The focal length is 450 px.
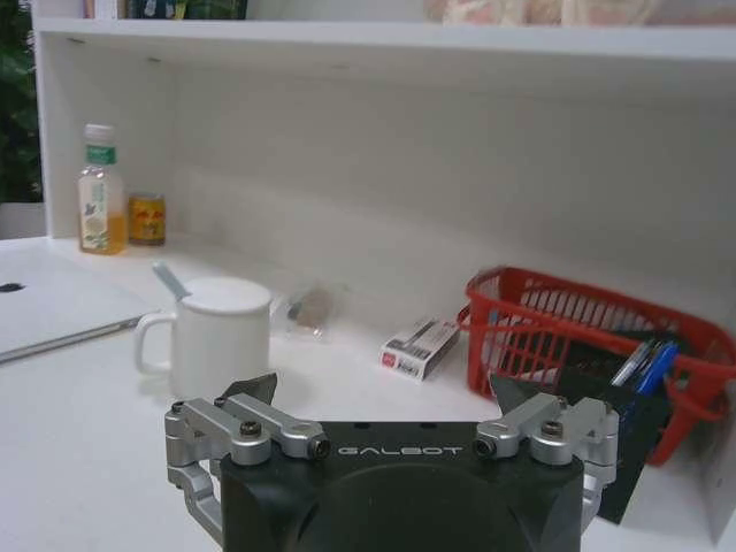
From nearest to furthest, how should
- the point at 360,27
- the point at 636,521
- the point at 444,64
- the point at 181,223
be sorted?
1. the point at 636,521
2. the point at 360,27
3. the point at 444,64
4. the point at 181,223

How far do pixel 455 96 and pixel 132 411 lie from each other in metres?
0.53

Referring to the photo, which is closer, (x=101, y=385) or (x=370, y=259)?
(x=101, y=385)

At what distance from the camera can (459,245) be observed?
2.108 feet

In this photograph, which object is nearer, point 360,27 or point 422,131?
point 360,27

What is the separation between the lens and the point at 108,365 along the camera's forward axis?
1.438 feet

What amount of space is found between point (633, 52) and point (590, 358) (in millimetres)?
245

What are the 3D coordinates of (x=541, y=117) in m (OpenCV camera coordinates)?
(0.222, -0.202, 0.555)

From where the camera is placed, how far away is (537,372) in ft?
1.45

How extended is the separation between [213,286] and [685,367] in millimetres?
413

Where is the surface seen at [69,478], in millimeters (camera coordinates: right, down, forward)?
(-199, 135, 302)

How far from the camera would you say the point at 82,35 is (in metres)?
0.64

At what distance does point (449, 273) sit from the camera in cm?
65.7

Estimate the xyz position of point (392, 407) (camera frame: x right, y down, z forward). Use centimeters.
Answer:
(3.0, 12.7, 44.7)

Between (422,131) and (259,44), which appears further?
(422,131)

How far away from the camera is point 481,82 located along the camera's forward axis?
50.2cm

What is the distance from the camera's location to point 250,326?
0.40m

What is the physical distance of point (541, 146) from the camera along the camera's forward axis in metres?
0.56

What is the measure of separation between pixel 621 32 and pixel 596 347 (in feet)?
0.82

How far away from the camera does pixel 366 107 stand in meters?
0.68

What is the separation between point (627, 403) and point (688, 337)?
24.8 cm

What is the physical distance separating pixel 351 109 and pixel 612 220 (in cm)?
40.2

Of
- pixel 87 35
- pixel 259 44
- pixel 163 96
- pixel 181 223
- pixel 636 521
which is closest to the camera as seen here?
pixel 636 521
